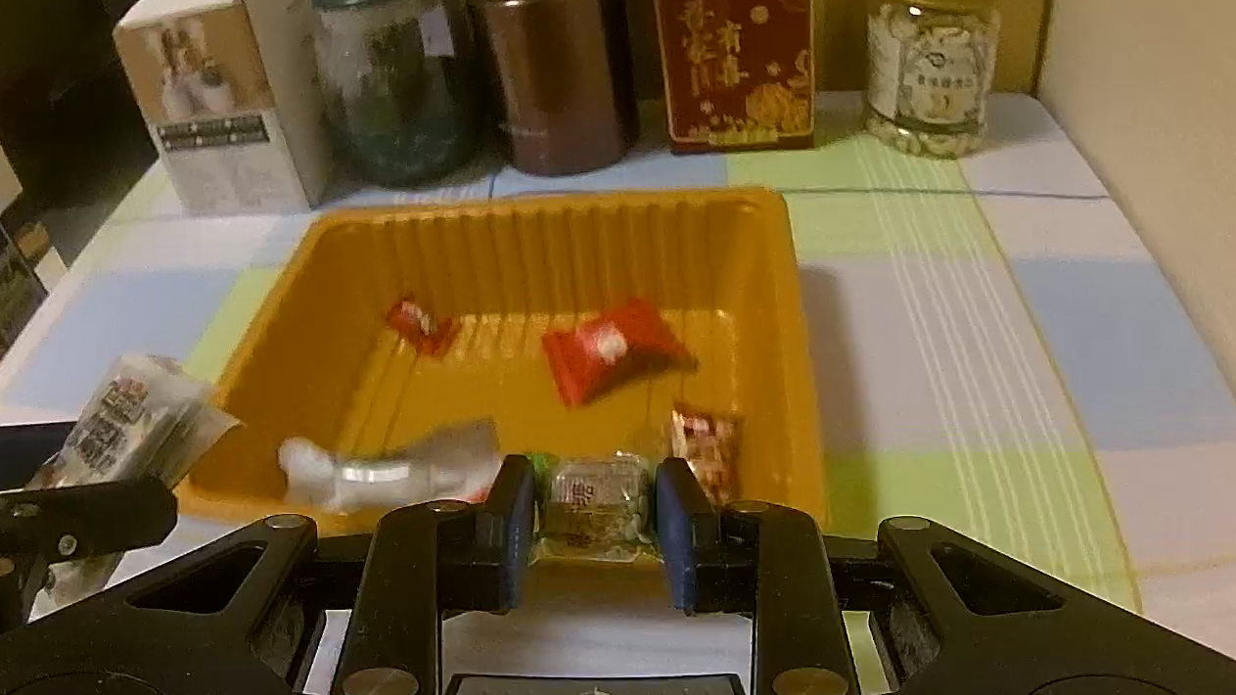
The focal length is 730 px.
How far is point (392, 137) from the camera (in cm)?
50.6
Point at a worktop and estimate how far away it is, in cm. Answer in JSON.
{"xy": [1037, 328], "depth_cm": 35.7}
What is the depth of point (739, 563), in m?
0.09
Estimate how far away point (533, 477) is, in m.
0.13
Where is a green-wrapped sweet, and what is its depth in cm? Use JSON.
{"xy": [597, 504], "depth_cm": 12.5}
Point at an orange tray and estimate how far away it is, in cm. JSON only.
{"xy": [795, 351], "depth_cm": 28.8}
